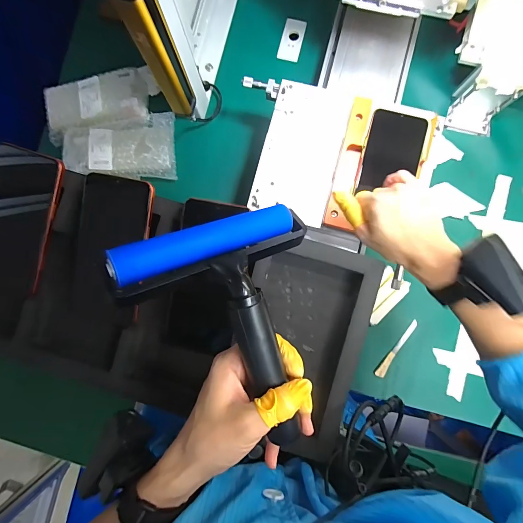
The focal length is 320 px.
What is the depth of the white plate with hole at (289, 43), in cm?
58.7
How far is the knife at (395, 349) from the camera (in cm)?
55.1
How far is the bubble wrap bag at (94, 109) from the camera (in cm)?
55.2
